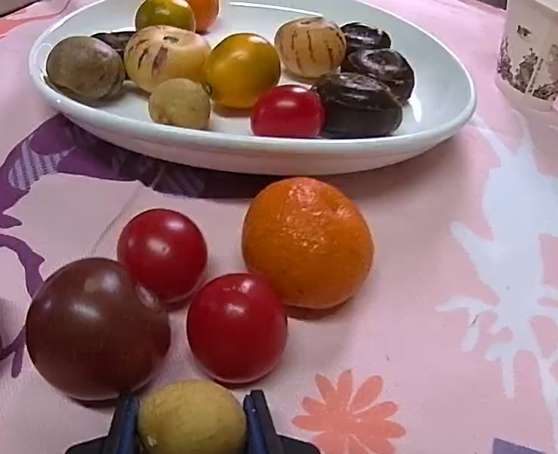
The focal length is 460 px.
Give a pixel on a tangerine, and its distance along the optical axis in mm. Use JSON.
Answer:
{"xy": [308, 242], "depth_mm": 140}

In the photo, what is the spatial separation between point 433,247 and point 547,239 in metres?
0.068

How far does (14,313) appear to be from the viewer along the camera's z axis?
137 millimetres

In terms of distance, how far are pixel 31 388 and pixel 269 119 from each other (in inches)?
5.51

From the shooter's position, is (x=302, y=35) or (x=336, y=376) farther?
(x=302, y=35)

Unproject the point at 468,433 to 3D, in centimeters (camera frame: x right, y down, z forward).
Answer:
(6.2, 6.1, 12.7)

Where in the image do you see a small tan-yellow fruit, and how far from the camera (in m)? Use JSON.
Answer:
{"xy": [192, 428], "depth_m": 0.098}

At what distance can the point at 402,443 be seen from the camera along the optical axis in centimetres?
12.3

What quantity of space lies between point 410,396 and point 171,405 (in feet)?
0.250

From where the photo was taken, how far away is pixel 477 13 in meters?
0.447

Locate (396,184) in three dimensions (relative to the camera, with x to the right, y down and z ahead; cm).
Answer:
(5.5, -2.1, 21.2)

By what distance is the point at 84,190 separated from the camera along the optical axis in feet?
0.605

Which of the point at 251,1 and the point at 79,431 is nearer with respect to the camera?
the point at 79,431

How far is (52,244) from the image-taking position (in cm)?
16.1

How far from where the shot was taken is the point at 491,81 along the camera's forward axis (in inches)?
12.74

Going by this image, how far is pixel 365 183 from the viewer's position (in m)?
0.210

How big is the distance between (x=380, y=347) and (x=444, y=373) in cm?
2.4

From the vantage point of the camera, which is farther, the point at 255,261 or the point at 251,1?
the point at 251,1

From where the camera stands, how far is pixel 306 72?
10.12 inches
